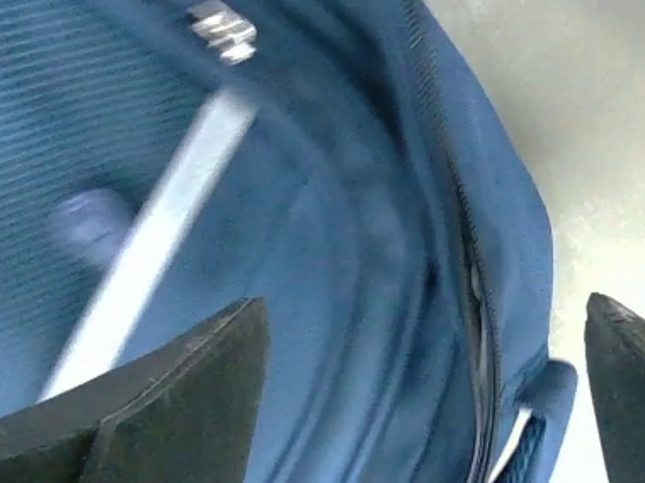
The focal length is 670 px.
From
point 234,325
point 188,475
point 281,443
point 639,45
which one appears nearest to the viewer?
point 188,475

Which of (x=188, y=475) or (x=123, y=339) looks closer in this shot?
(x=188, y=475)

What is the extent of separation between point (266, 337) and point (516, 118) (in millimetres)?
120

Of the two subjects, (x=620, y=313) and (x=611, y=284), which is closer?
(x=620, y=313)

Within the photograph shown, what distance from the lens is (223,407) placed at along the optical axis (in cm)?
12.1

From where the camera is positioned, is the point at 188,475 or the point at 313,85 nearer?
the point at 188,475

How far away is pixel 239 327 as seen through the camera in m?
0.130

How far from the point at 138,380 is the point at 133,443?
1.4 cm

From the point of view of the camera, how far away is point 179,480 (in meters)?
0.102

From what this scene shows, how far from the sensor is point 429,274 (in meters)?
0.222

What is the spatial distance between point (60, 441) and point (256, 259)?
0.155m

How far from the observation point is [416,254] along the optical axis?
0.726ft

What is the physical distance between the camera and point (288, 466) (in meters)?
0.240

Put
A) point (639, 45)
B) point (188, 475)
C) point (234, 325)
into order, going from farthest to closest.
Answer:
point (639, 45)
point (234, 325)
point (188, 475)

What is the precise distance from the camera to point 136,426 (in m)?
0.088

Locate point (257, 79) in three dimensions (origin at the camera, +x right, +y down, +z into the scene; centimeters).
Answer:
(-2.0, -5.1, 21.2)

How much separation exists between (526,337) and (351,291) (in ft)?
0.200

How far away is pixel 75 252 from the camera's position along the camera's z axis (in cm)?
22.8

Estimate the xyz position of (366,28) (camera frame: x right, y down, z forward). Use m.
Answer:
(0.014, -0.066, 0.205)

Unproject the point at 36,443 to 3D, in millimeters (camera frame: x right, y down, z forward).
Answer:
(-30, 21, 75)

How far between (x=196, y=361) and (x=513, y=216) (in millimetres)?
123

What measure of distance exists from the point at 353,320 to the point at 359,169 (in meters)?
0.053

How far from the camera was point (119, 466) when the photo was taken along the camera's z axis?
84mm
